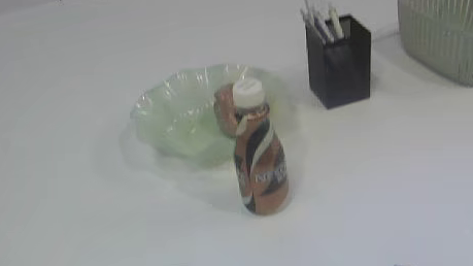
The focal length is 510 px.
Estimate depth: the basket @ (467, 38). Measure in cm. 70.8 centimeters from the camera.
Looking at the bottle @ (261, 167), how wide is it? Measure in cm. 4.8 centimeters
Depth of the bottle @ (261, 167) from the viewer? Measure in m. 0.544 meters, roughly.
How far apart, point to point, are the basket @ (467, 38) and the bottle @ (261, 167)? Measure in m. Roughly 0.371 meters in a straight line.
